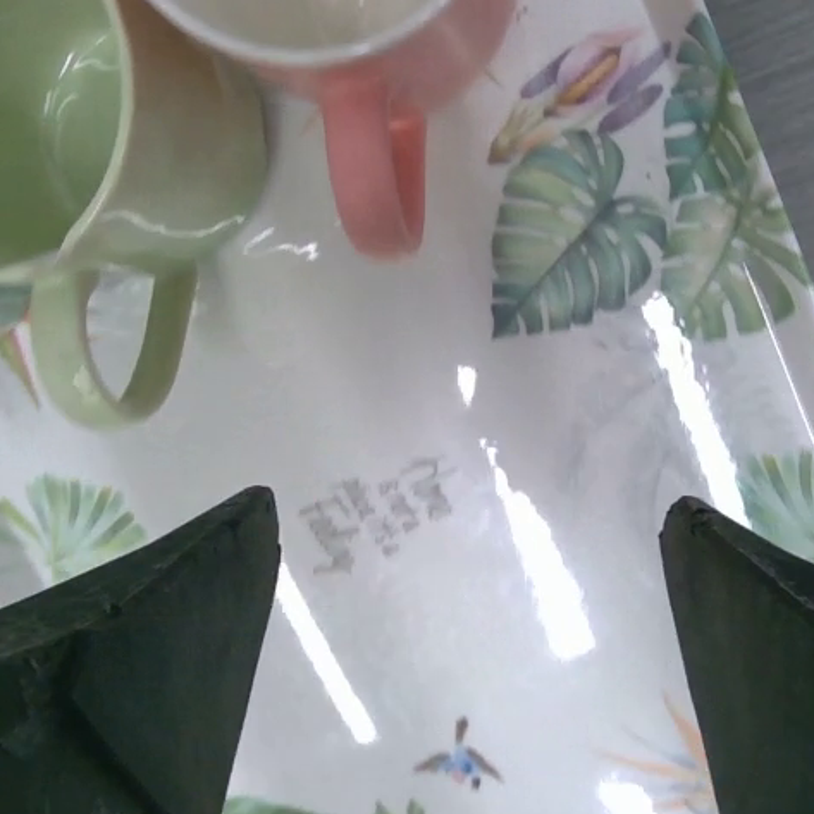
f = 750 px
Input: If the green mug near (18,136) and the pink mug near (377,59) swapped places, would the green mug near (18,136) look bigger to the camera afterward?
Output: yes
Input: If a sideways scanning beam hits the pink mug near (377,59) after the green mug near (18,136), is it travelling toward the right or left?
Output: right
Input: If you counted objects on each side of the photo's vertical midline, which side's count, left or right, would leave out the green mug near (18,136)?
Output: right
